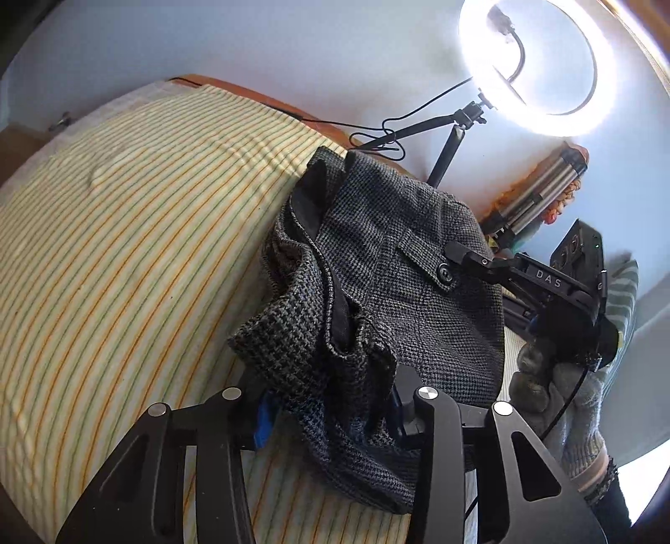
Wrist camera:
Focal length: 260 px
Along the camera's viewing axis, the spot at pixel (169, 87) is 23.2cm out.
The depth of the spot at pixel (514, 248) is 40.0cm.
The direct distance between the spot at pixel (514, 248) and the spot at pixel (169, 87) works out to 64.1cm.
